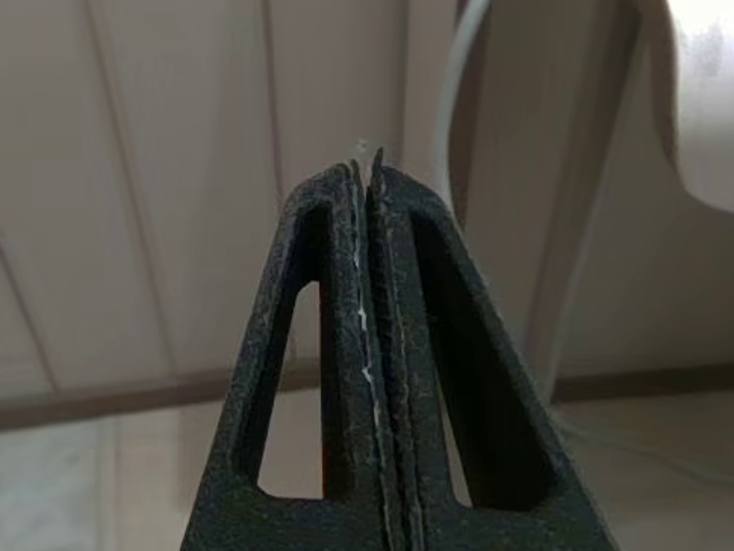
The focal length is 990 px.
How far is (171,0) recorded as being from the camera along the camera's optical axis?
2.135 feet

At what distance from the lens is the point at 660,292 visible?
0.94 meters

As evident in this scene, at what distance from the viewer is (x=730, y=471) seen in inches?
39.12

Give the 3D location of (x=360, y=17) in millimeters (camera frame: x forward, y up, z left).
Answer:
(690, 182, 5)

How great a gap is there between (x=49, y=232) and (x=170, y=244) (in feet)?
0.33

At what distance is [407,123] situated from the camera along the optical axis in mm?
766

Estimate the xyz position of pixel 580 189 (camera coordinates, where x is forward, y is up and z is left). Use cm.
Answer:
(42.8, 3.7, -9.0)

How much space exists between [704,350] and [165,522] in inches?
22.02

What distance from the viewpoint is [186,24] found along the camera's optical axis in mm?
667

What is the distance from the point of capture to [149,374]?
96.1cm

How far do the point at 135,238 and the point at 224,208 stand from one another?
0.268ft

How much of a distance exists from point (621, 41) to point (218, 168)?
472 mm

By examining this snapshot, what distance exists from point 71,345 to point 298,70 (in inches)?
14.34

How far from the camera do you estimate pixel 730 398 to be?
1042 millimetres

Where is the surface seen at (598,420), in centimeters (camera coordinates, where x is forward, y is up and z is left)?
(102.6, -14.6, -23.1)

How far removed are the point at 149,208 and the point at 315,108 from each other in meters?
0.16

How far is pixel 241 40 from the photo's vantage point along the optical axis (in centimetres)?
68.5

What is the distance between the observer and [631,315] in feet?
3.15
